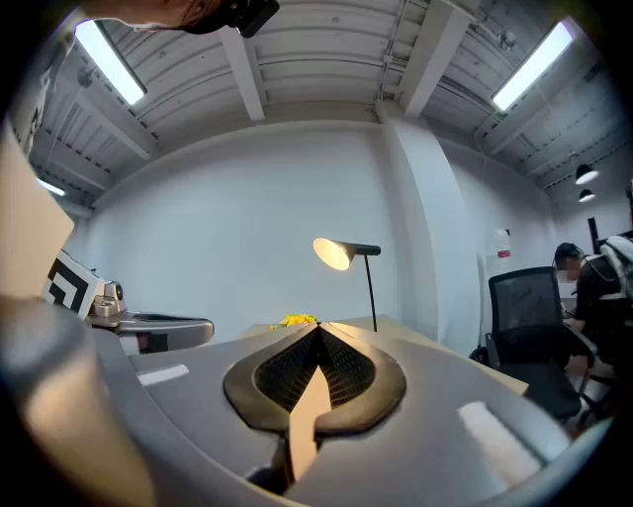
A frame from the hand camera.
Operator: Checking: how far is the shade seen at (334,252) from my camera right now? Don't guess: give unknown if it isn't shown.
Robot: 52.2 centimeters
